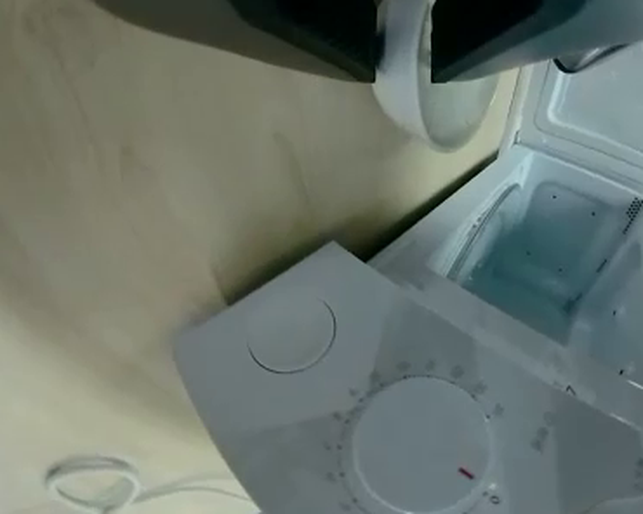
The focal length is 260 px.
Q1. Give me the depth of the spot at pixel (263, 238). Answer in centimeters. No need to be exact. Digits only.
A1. 14

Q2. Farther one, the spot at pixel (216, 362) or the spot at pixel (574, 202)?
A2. spot at pixel (574, 202)

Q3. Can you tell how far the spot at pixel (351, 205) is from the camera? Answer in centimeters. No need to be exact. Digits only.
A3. 17

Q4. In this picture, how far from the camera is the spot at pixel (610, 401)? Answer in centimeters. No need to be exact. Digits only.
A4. 8

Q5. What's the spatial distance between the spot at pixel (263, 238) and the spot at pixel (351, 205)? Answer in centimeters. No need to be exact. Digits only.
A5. 6

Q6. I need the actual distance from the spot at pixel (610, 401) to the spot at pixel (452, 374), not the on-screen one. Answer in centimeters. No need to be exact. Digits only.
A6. 10

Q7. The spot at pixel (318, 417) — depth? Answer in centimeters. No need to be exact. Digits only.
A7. 8

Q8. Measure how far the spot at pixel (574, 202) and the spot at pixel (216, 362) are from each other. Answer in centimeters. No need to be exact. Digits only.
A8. 43

